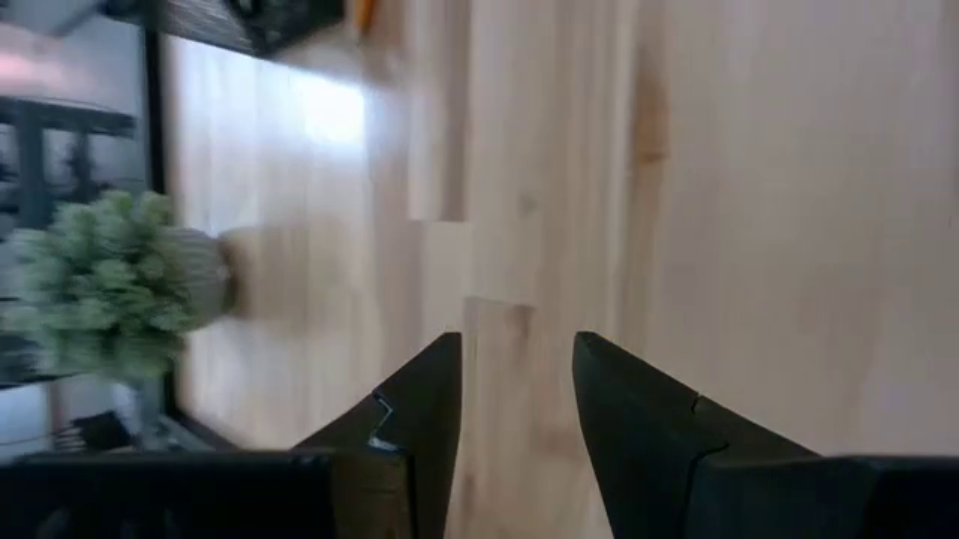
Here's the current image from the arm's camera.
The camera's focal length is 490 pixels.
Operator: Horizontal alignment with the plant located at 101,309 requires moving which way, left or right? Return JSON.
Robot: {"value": "left"}
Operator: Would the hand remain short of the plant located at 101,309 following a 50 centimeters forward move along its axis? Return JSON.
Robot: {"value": false}
